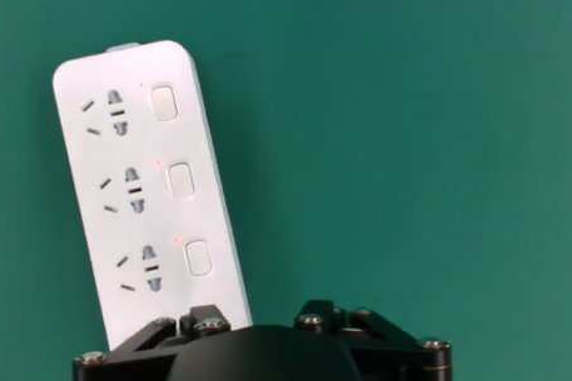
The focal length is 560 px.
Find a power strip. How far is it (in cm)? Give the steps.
Position in the image: (133, 119)
Opposite edges: (118, 48), (176, 317)
Span in the image = sqrt((176 - 118)**2 + (317 - 48)**2) = 275 px
True span ~ 14.5 cm
Depth = focal length * true span / span in the image = 560 * 14.5 / 275 = 29.5 cm
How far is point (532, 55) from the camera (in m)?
0.327
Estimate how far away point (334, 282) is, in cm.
32.3
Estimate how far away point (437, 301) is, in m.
0.323
